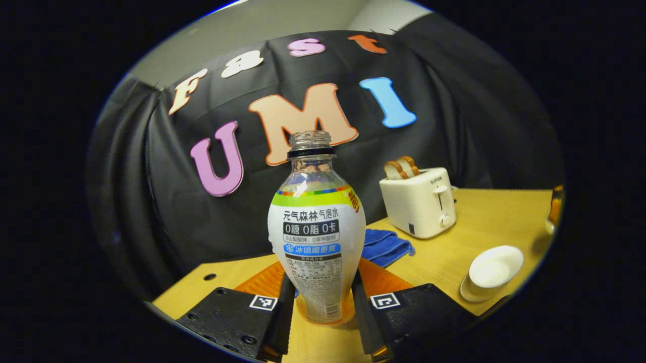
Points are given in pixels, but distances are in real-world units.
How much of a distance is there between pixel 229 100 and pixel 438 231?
2.962ft

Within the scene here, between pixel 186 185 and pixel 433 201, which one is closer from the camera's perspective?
pixel 433 201

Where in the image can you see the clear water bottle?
(317, 237)

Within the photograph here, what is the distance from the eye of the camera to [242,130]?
1.755 ft

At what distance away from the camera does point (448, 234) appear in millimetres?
273

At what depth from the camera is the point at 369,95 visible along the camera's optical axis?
577 millimetres

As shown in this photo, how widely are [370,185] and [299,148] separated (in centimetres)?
51.8

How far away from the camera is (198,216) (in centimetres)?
51.2

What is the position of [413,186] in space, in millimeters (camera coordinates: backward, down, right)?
(-302, 6, 191)

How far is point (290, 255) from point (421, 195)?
1.025ft

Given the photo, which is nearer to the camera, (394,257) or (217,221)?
(394,257)

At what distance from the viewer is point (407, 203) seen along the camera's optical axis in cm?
33.1

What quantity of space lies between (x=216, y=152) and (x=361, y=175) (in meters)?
0.583

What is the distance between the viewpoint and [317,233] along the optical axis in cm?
7.0

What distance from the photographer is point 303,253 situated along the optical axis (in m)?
0.072

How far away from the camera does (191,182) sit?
0.525 meters

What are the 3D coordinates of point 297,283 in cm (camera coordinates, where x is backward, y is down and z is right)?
(-8.3, 7.1, -1.6)

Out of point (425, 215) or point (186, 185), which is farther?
point (186, 185)
